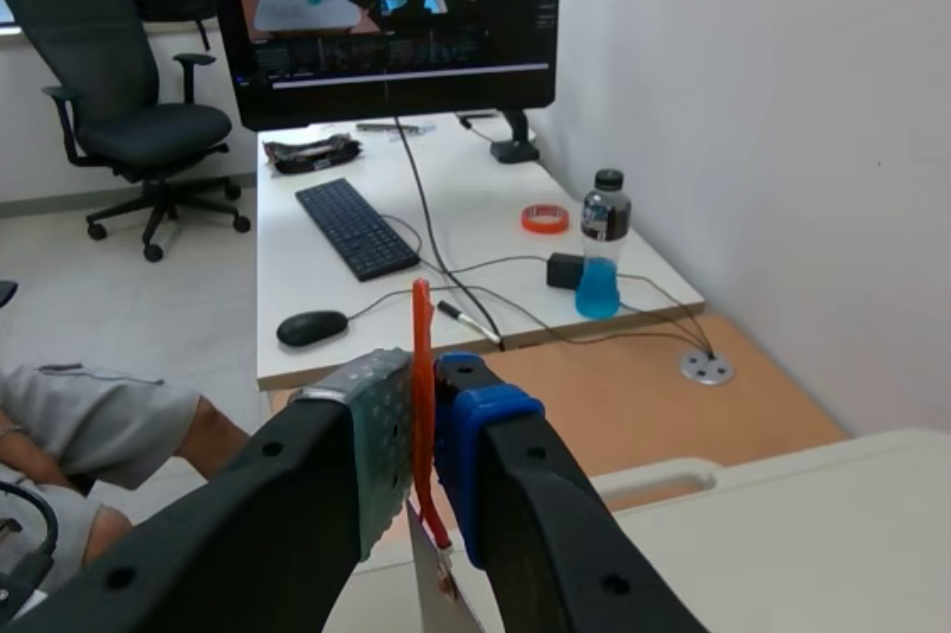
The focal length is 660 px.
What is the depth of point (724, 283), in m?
1.023
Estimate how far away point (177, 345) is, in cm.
216.7
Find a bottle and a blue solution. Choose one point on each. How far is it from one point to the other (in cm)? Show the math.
Bottle: pixel (606, 206), depth ~ 91.0 cm
Blue solution: pixel (600, 293), depth ~ 100.9 cm
Offset in the image plane ~ 11.1 cm
Depth offset = 100.9 - 91.0 = 9.9 cm
Total distance = sqrt(offset in the image plane**2 + depth offset**2) = sqrt(11.1**2 + 9.9**2) = 14.9 cm
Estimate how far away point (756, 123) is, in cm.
88.3
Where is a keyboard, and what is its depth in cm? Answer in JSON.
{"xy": [371, 248], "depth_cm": 117.0}
